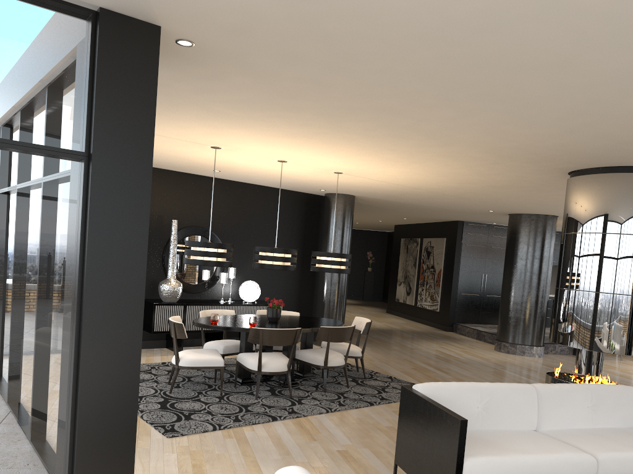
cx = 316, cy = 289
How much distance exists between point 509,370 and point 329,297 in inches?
127

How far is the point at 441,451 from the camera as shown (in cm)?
336

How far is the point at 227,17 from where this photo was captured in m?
2.61

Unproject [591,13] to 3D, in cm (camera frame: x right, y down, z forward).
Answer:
(115, -115, 228)

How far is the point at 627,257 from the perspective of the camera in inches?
209

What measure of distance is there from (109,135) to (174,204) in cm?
581

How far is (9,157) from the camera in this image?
2.55m

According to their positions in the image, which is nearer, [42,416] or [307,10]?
[307,10]

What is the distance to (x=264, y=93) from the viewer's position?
12.6ft

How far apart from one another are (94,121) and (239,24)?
855 millimetres

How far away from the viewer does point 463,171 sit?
6327 mm

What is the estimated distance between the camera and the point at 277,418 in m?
5.31

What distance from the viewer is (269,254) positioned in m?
6.51

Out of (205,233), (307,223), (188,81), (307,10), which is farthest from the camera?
(307,223)

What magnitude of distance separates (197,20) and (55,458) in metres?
2.32

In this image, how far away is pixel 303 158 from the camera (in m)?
6.33

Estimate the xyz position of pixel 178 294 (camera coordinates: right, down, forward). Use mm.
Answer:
(-2016, 72, 8000)

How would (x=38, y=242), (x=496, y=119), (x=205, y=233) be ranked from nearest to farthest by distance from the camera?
(x=38, y=242)
(x=496, y=119)
(x=205, y=233)

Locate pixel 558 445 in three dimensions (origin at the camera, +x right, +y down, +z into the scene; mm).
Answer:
(1591, 1032, 3589)

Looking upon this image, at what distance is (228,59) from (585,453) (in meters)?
3.30

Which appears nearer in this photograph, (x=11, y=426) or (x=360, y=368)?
(x=11, y=426)

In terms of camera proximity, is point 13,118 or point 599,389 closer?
point 13,118

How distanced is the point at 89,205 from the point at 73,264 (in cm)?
32
